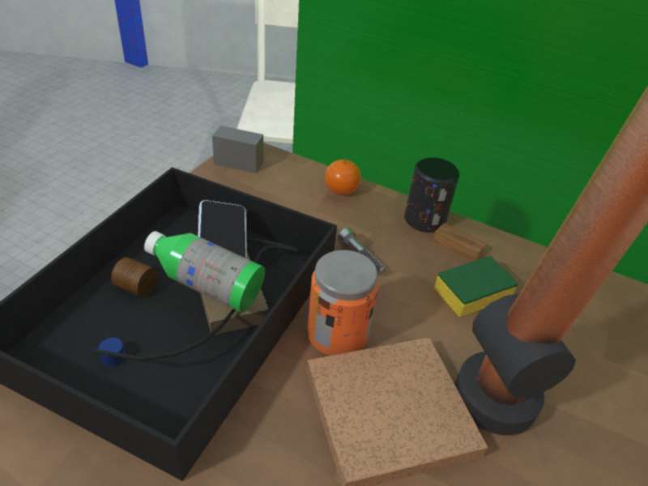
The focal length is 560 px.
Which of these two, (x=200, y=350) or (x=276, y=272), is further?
(x=276, y=272)

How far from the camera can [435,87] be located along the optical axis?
113.6 cm

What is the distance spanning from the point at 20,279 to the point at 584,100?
1.823 m

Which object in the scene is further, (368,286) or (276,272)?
(276,272)

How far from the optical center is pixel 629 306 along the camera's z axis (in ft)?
2.817

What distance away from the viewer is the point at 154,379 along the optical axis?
2.278ft

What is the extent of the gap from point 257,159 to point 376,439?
585mm

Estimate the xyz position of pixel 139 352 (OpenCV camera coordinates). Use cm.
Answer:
(-24.0, 14.3, 72.3)

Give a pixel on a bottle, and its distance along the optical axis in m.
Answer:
(208, 268), 0.696 m

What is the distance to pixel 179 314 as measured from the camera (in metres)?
0.776

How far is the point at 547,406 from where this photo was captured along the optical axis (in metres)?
0.712

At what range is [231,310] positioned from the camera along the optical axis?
0.737 m

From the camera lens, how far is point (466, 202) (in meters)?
1.254

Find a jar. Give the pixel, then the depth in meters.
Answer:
[342, 302], 0.673 meters

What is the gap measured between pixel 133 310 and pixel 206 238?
142mm

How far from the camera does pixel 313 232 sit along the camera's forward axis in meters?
0.857

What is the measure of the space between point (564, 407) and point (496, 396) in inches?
4.56

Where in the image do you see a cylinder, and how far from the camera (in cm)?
(134,276), 76.9 cm

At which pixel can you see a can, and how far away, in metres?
[431,193], 0.900 metres

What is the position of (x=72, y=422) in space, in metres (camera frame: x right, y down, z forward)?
(-0.293, 0.209, 0.646)

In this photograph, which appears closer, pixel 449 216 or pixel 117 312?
pixel 117 312
